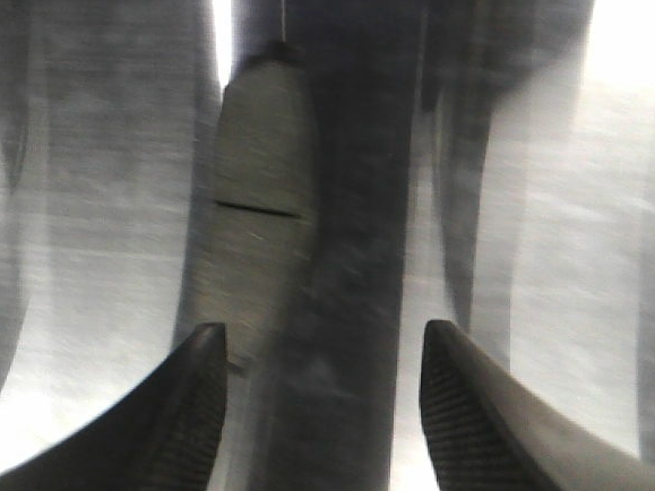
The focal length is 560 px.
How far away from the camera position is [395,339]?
0.670ft

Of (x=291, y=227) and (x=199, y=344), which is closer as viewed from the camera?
(x=199, y=344)

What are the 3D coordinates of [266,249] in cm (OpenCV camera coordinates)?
(-2.2, 0.1, 19.7)

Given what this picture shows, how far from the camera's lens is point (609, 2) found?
177mm

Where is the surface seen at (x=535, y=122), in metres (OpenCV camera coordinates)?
(0.069, -0.041, 0.186)

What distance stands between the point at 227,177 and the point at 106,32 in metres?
0.070

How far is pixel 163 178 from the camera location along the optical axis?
207 mm

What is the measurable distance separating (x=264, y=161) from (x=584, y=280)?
11.7 centimetres

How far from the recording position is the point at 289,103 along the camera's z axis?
0.615ft

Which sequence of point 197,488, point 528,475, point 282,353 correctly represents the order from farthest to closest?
point 282,353, point 197,488, point 528,475

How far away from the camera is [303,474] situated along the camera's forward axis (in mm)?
218

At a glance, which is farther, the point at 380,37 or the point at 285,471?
the point at 285,471

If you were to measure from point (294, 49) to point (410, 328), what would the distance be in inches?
4.20

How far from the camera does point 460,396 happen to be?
0.095 m

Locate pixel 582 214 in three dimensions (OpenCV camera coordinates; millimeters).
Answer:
(85, -11, 189)

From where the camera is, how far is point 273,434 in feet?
0.711

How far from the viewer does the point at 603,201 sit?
187 millimetres

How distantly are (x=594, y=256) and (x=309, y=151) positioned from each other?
4.04 inches

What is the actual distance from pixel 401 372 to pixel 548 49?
0.122 meters

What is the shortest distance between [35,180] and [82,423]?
0.098m

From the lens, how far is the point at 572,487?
0.211 ft

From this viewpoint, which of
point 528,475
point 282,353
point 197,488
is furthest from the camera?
point 282,353
